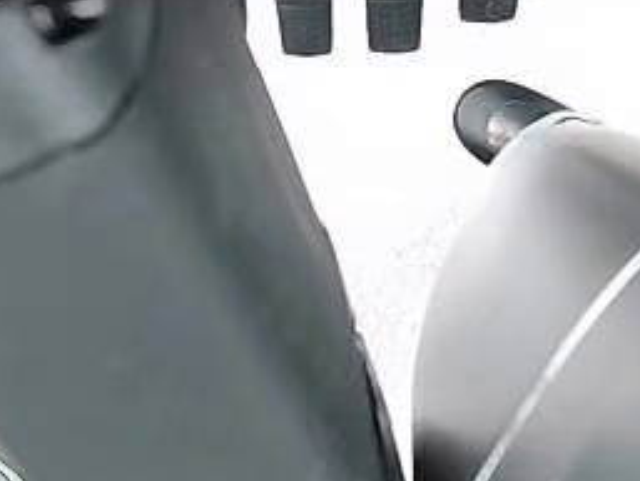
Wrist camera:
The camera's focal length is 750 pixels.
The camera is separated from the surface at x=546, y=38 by 20.6 in.
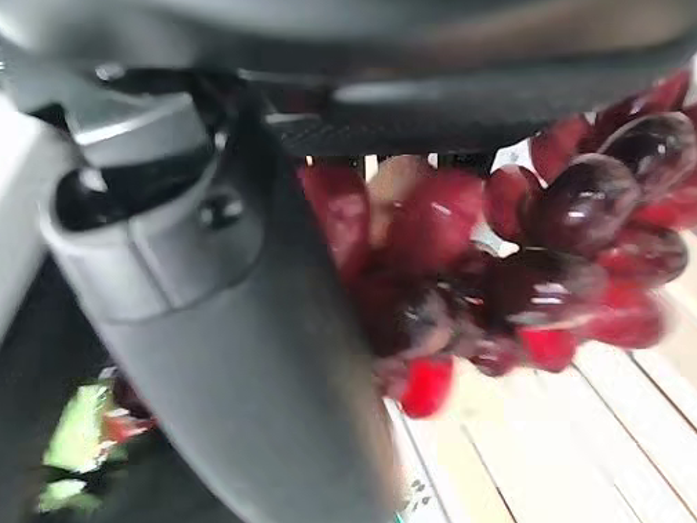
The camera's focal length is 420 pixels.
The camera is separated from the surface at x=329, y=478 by 3.0 in.
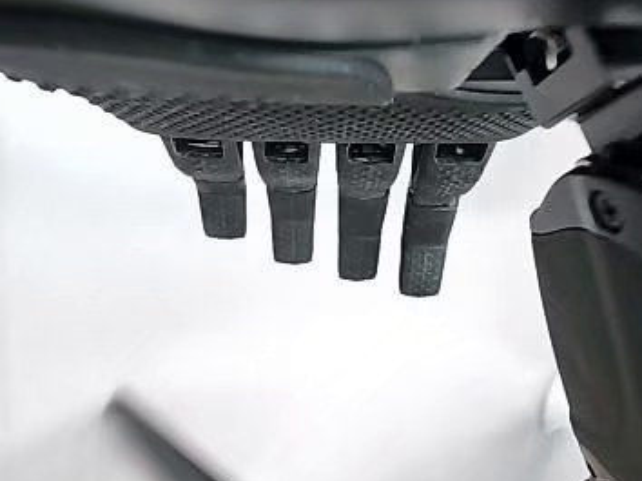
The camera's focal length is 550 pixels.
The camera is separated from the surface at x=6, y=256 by 23.5 in.
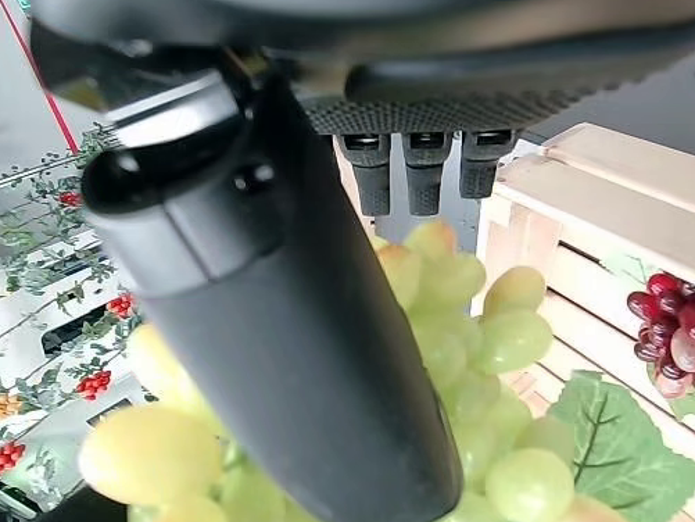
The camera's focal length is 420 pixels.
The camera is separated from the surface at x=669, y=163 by 12.6 in.
